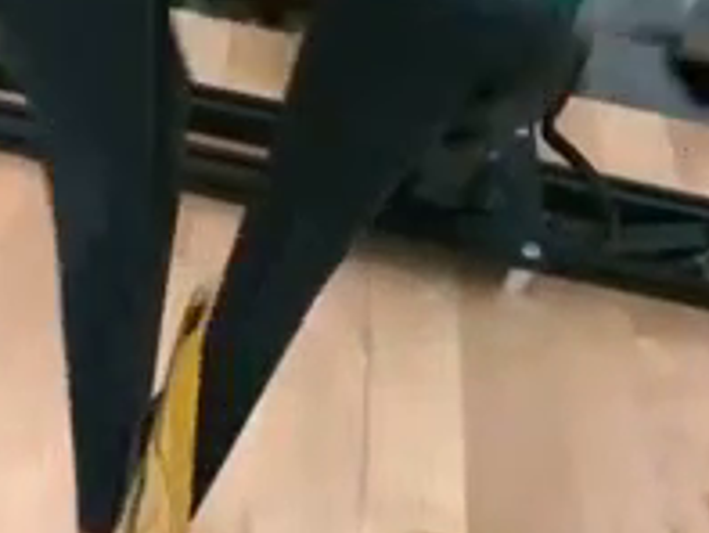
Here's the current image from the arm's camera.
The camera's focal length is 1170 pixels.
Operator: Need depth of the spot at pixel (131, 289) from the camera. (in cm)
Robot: It's roughly 15.5 cm from the lens.
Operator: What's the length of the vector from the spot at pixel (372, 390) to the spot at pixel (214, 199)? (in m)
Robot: 0.140 m
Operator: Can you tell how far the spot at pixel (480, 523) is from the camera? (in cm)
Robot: It's about 52.5 cm away.
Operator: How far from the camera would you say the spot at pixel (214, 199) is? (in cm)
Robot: Roughly 62.6 cm from the viewpoint.
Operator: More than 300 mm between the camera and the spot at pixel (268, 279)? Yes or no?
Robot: No
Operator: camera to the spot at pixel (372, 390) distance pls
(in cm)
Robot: Estimated at 56.3 cm.
